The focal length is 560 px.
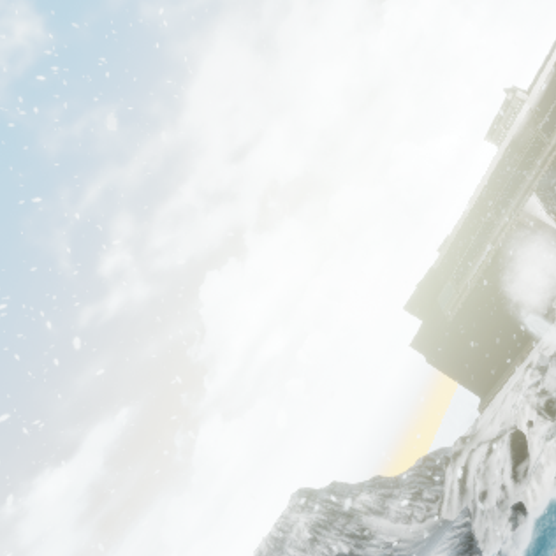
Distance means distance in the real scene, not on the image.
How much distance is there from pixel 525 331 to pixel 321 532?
10.9 metres

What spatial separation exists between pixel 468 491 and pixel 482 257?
313 inches

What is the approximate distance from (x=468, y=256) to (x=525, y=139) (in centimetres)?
982

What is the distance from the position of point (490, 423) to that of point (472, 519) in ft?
11.3

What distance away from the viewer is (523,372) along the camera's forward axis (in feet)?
62.3

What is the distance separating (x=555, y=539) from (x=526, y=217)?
9.43 metres

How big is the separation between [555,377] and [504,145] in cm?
928

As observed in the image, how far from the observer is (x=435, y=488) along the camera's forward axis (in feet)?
73.3

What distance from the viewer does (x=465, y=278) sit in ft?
70.6

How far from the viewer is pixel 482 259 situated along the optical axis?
20420 mm

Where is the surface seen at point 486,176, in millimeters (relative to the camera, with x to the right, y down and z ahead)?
(8496, -4119, 21358)

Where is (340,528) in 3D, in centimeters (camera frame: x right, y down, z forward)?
(264, 921, 2281)

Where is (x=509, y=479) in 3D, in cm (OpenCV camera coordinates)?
(664, 554, 1608)

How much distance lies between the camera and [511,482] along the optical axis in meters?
16.0

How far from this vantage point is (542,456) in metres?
14.5

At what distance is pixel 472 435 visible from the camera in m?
21.5

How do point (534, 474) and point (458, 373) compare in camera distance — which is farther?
point (458, 373)

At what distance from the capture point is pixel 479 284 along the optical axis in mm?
20552

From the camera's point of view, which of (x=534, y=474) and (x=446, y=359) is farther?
(x=446, y=359)

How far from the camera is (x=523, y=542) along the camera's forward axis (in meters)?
14.2
